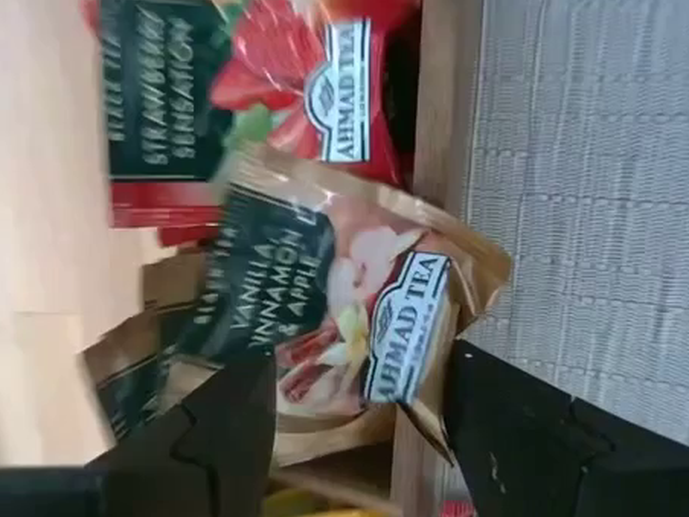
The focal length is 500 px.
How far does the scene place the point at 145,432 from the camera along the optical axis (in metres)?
0.06

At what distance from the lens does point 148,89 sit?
114 millimetres

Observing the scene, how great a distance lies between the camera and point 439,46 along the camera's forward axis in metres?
0.12

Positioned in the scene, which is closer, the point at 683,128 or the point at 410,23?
the point at 410,23

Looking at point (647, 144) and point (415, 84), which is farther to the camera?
point (647, 144)

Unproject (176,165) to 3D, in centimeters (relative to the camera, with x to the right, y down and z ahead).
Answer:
(-4.2, -2.3, 11.9)

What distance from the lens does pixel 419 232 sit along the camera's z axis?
4.34 inches

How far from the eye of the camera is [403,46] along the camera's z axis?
0.12 m

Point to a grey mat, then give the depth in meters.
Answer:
(640, 170), 0.147 meters

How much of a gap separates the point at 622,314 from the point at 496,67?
0.08m

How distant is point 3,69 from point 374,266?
21.2cm

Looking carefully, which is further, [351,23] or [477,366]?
[351,23]

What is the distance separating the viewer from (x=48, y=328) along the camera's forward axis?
9.46 inches

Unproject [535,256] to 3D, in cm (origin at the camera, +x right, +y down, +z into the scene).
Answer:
(6.0, 0.0, 16.0)

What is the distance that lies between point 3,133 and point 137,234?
0.287 ft

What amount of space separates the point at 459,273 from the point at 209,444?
6.7 centimetres

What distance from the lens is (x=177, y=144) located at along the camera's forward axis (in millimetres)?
118

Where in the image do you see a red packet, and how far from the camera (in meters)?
[258,80], 0.118 meters

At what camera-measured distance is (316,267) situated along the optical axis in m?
0.11

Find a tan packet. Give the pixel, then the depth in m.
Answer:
(348, 299), 0.112 m
